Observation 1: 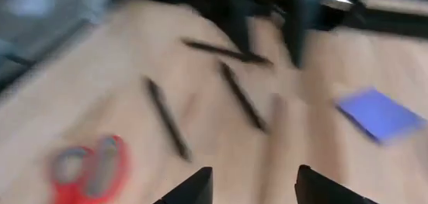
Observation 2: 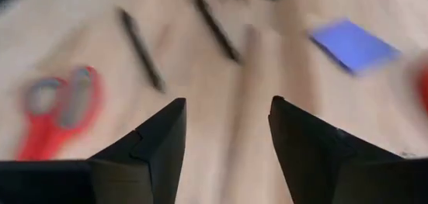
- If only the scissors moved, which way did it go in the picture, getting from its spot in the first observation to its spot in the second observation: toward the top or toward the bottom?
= toward the top
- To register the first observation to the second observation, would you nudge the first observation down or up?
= up
